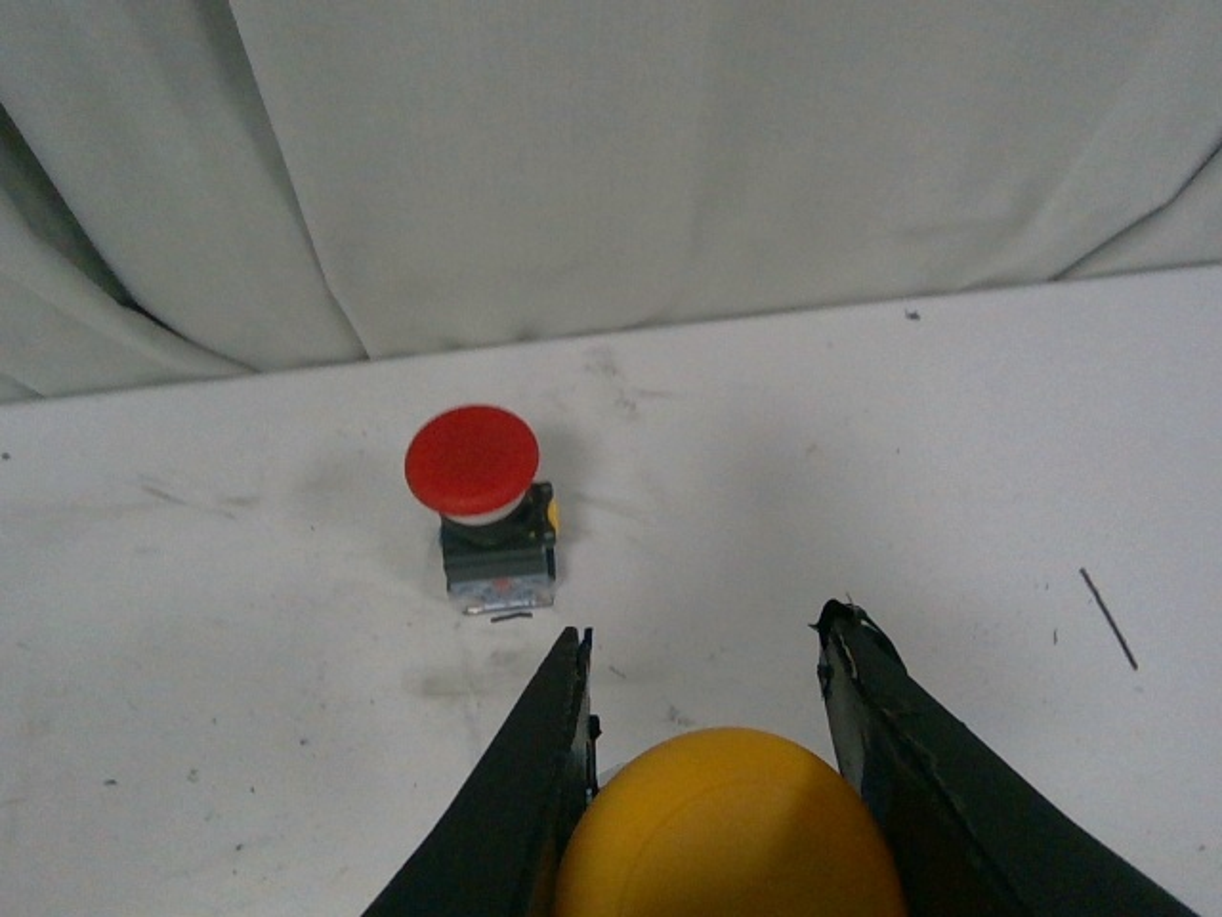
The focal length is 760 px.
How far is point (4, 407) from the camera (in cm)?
32.9
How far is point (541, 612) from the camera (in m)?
0.270
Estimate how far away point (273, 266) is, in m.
0.277
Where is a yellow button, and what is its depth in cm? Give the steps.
Pixel: (728, 833)
Opposite edges: (581, 822), (873, 822)
Apparent span = 873 - 581 = 292 px
Real span ≈ 2.9 cm
Depth = focal length · real span / apparent span = 760 · 2.9 / 292 = 7.5 cm
